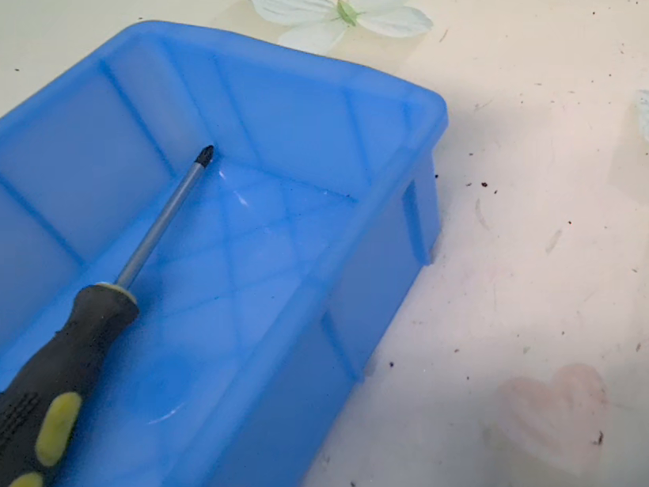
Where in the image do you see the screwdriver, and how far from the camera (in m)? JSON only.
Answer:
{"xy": [9, 434], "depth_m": 0.188}

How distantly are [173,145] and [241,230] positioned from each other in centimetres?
4.8

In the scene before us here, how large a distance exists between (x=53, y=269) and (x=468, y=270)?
0.493ft

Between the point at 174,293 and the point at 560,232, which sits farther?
the point at 174,293

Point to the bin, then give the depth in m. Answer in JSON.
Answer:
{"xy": [362, 81], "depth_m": 0.190}

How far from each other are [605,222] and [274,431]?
0.144 m

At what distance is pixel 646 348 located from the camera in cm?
16.7

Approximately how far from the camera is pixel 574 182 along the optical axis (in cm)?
21.5

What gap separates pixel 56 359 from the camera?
0.204 meters

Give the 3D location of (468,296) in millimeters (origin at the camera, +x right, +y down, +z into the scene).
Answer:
(54, 19, 198)

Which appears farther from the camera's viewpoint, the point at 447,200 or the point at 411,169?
the point at 447,200

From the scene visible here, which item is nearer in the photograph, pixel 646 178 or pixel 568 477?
pixel 568 477

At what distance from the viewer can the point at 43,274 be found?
0.234 metres

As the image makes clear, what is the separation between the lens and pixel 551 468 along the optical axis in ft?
0.513

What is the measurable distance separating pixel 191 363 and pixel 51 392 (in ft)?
0.121

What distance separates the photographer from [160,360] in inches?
8.46

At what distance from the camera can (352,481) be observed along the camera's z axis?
0.571 feet

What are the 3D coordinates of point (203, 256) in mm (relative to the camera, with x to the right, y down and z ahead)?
(-43, 4, 237)

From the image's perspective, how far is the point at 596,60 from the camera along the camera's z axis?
258 mm
